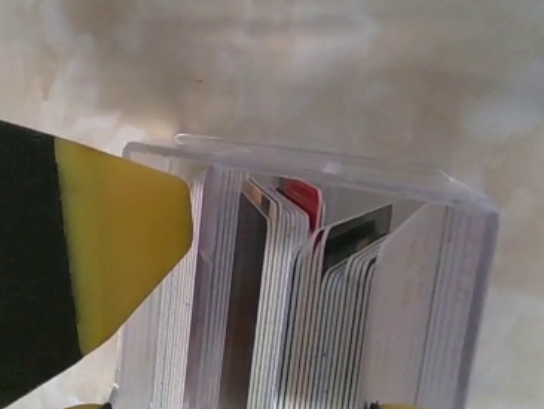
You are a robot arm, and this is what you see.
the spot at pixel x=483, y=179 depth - 162 mm
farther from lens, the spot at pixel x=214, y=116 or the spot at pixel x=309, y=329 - The spot at pixel x=214, y=116
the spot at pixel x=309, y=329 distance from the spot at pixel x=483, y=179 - 76 mm
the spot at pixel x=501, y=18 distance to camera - 157 mm
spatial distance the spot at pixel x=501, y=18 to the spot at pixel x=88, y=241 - 123 mm
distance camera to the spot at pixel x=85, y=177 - 92 mm
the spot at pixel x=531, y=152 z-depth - 156 mm
